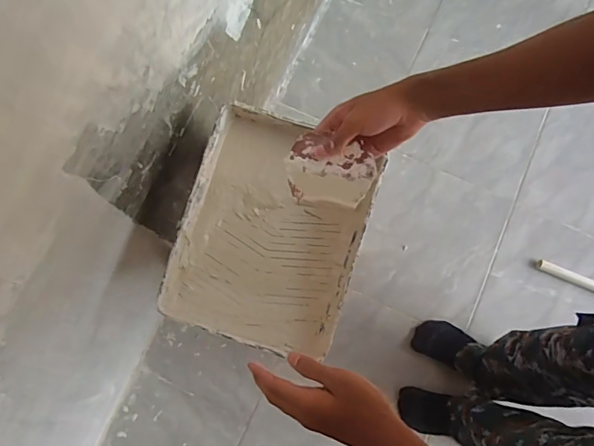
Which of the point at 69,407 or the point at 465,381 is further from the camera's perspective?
the point at 465,381

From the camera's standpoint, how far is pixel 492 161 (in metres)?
1.260

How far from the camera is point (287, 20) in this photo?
1092 millimetres

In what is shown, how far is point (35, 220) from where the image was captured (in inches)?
20.61

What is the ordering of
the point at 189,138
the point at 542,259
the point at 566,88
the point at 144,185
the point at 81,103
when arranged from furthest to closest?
the point at 542,259, the point at 189,138, the point at 144,185, the point at 81,103, the point at 566,88

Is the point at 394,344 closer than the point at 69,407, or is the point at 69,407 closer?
the point at 69,407

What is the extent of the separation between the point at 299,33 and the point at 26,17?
3.080 feet

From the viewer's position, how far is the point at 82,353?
0.834 m

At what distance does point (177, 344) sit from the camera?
114.6 cm

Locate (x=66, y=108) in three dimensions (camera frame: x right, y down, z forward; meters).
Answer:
(-0.243, -0.120, 0.482)

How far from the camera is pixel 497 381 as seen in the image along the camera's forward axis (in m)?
1.024

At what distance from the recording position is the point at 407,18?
1383 millimetres

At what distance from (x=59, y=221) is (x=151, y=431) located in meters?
0.724

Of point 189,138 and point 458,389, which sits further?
point 458,389

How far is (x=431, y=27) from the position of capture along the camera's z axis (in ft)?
4.465

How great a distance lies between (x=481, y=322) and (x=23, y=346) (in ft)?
3.280

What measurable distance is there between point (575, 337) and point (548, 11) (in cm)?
101.1

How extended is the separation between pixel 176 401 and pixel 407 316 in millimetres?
607

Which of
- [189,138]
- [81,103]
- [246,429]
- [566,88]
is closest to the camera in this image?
[566,88]

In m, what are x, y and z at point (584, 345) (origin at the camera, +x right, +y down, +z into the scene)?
(0.424, 0.181, 0.706)

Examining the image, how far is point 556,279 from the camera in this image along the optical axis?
1.184 meters

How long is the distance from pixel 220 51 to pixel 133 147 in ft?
0.825

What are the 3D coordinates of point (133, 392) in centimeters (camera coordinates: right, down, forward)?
(-39.3, 40.6, 110.6)
